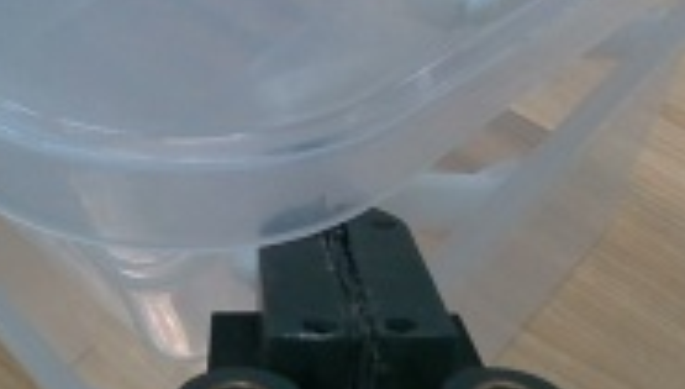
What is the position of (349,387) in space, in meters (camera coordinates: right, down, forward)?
(0.001, 0.020, 0.083)

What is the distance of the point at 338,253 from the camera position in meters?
0.103

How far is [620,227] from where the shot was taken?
0.262 meters

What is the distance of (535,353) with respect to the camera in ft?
0.775

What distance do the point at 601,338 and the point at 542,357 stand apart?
18mm

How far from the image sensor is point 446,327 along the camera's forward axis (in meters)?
0.085

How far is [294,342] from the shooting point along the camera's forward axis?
0.269 ft

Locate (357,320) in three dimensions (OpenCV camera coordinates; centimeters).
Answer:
(0.1, 1.4, 8.6)

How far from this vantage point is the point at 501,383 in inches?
3.04

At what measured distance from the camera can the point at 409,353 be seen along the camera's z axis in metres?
0.083

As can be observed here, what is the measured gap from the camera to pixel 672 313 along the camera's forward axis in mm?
243

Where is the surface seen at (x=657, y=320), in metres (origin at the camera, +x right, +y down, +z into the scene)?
(0.090, 0.037, 0.242)

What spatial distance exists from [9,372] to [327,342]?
187 mm

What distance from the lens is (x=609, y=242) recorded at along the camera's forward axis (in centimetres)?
25.8
